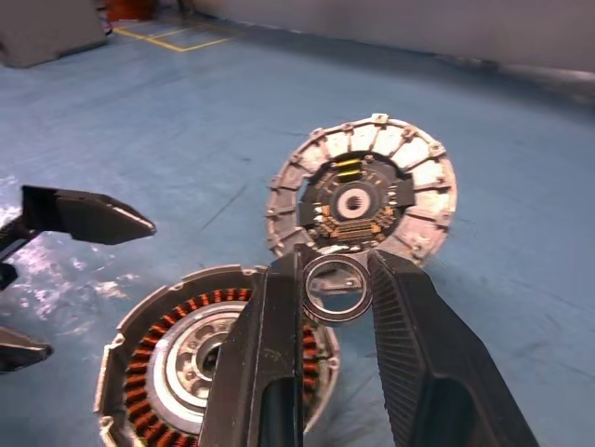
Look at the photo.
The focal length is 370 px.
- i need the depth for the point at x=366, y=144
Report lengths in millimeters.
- About 188mm.
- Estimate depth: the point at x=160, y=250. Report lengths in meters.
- About 0.249m.
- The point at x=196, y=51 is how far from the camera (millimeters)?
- About 683mm.
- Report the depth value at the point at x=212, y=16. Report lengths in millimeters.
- About 867mm.
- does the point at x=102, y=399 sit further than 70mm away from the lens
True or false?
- True.
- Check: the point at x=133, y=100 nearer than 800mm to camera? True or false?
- True.
